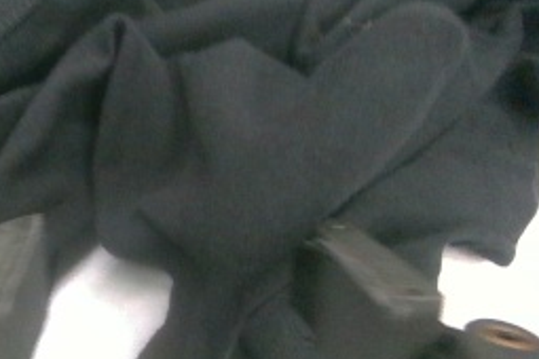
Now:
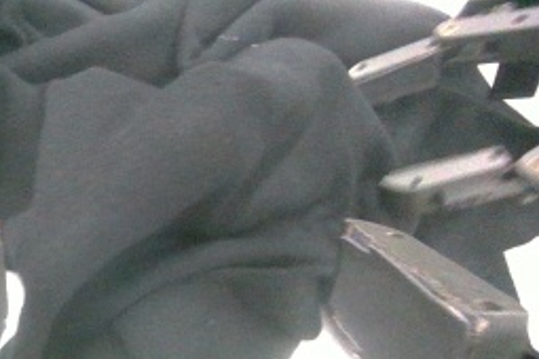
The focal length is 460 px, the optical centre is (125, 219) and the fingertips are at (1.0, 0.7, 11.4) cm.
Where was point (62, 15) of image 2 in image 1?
out of view
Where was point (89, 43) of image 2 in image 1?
[215, 19]
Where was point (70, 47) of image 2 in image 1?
[196, 20]
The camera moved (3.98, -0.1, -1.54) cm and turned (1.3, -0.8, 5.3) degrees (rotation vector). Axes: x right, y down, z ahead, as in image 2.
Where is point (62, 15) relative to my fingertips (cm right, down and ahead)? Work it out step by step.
In image 1: out of view, so can't triangulate
Depth by eye ≈ 18.4 cm
Right of the camera = (x - centre x) * depth / focal length = (62 - 125) * 18.4 / 460 = -2.5 cm
Down from the camera = (y - centre y) * depth / focal length = (15 - 219) * 18.4 / 460 = -8.2 cm
From the fingertips = (right, down, depth) - fingertips = (-2.5, -8.2, 18.4) - (1.0, 0.7, 11.4) = (-3.5, -8.9, 7.0) cm
Is that point where the fingertips would close? no
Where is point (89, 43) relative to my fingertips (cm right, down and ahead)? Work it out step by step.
In image 1: (215, 19)
Lens distortion: small
Without the rotation = (215, 19) rotated by (-1.3, 0.8, -5.3) degrees = (202, 23)
Disparity in x = 202 - 89 = 113 px
Pixels from centre = 202 - 125 = 77 px
Depth = (focal length * move right - pixels from centre * move ahead) / disparity = (460 * 3.98 - 77 * (-1.54)) / 113 = (1830.8 - (-118.58)) / 113 = 1949.38 / 113 = 17.3 cm
Right of the camera = (x - centre x) * depth / focal length = (89 - 125) * 17.3 / 460 = -1.4 cm
Down from the camera = (y - centre y) * depth / focal length = (43 - 219) * 17.3 / 460 = -6.6 cm
From the fingertips = (right, down, depth) - fingertips = (-1.4, -6.6, 17.3) - (1.0, 0.7, 11.4) = (-2.4, -7.3, 5.9) cm
Is that point where the fingertips would close? no
